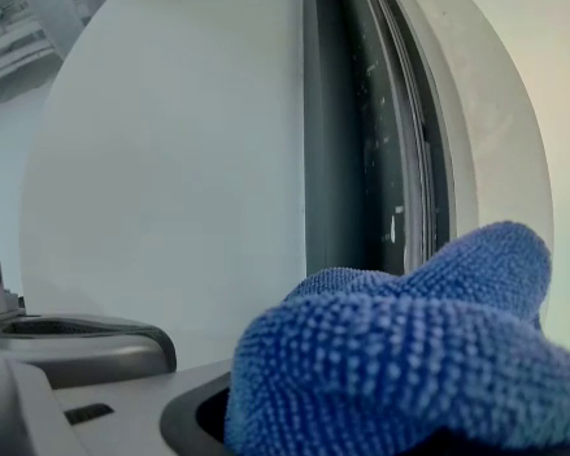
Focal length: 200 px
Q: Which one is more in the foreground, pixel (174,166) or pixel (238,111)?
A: pixel (174,166)
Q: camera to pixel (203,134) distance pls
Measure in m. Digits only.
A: 0.318
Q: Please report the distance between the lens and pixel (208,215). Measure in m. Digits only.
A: 0.304
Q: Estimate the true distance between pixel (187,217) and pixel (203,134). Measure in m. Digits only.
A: 0.145
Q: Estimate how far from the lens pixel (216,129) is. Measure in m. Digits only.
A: 0.327
